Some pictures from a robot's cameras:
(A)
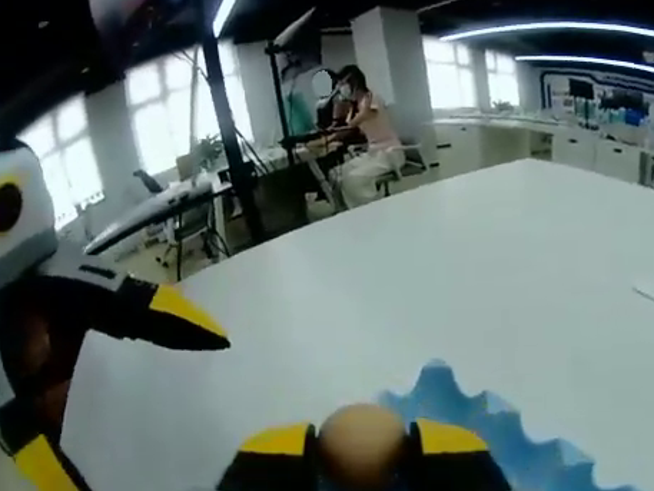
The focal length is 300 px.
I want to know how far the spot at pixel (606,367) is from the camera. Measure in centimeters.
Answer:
It's roughly 13 centimeters from the lens.
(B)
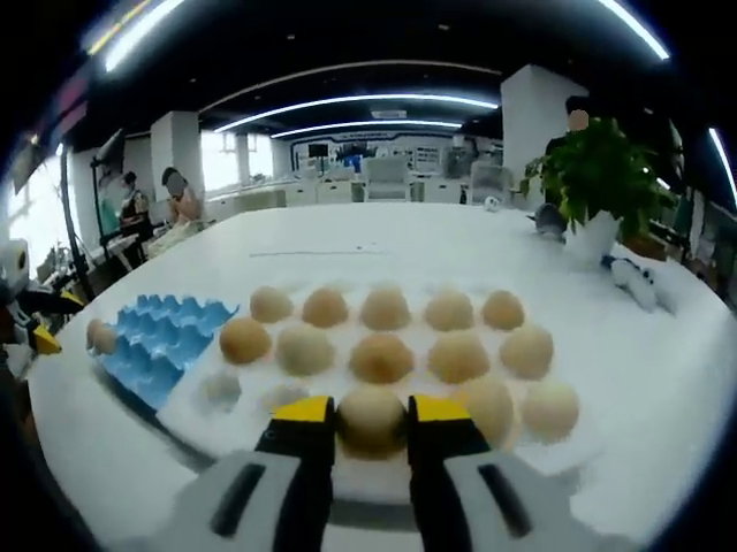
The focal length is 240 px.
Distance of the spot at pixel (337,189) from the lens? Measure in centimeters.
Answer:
Around 247 centimeters.
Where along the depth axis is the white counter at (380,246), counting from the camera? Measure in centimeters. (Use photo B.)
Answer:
Somewhere near 46 centimeters.
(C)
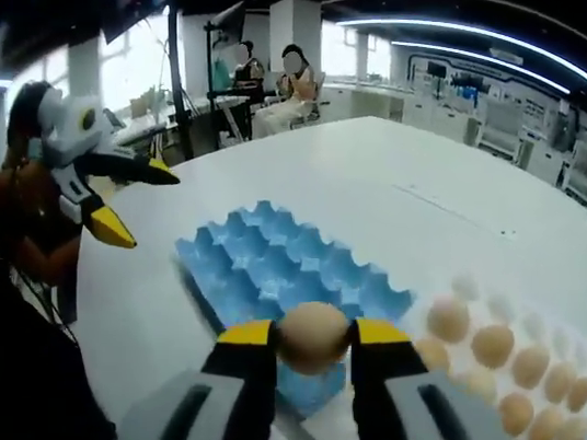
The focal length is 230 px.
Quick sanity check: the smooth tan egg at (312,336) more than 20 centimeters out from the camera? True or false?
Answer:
False
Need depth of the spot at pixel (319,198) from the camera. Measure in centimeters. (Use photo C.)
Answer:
Its depth is about 39 centimeters.
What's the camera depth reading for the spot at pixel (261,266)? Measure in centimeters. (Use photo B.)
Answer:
It's roughly 40 centimeters from the lens.
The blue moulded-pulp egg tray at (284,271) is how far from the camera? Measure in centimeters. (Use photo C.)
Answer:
Its depth is about 23 centimeters.
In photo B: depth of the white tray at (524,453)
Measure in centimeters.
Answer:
Around 8 centimeters.
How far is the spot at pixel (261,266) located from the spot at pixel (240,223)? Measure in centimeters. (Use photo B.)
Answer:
It's about 54 centimeters.
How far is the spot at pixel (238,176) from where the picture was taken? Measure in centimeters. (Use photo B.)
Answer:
The depth is 513 centimeters.
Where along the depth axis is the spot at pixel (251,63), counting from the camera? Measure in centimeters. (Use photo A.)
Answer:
Roughly 381 centimeters from the viewpoint.
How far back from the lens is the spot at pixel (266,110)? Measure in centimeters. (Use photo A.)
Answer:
Approximately 409 centimeters.
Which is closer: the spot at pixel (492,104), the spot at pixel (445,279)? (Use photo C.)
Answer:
The spot at pixel (445,279) is the nearer one.
